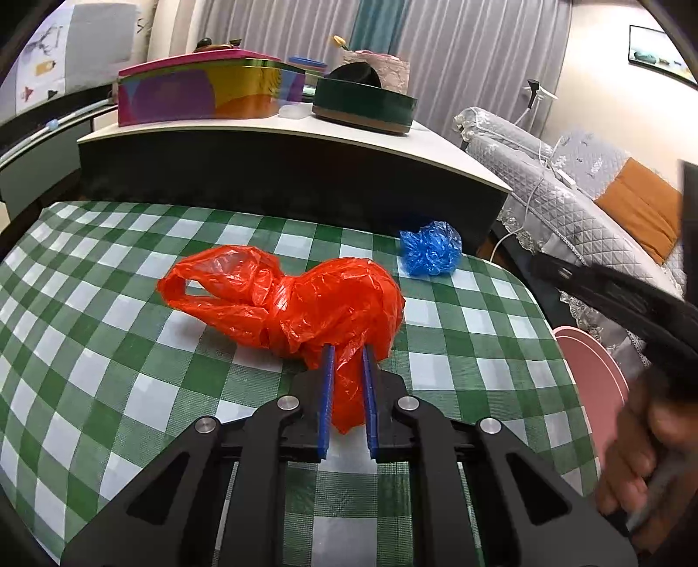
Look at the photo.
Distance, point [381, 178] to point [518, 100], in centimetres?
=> approximately 231.9 cm
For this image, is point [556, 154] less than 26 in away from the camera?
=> no
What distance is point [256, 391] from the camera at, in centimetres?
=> approximately 14.2 cm
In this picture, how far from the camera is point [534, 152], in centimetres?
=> approximately 128.4 cm
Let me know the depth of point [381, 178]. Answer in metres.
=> approximately 0.252 m
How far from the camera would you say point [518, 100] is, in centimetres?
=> approximately 148.6 cm
